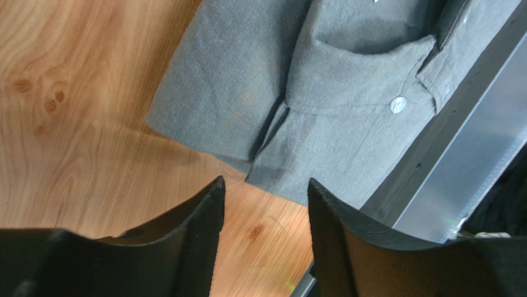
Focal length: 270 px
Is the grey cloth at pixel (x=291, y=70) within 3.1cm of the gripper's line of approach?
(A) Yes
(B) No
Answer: (B)
